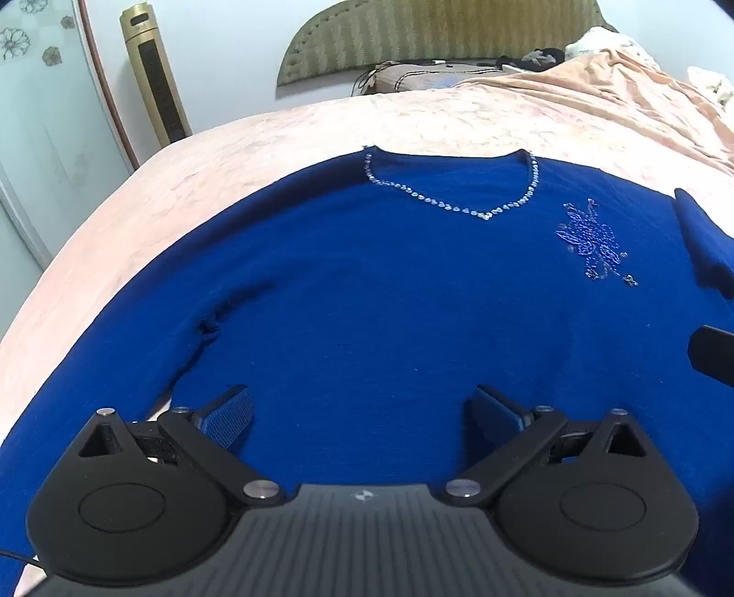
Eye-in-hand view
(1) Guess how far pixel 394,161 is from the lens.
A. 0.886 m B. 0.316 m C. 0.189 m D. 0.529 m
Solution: B.
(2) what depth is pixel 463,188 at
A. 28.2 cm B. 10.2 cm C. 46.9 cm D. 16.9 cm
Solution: A.
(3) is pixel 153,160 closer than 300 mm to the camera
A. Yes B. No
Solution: B.
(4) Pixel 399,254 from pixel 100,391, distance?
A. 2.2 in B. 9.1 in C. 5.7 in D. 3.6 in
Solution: B.
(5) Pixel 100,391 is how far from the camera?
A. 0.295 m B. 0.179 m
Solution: B.
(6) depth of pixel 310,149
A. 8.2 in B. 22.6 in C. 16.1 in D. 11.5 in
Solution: C.
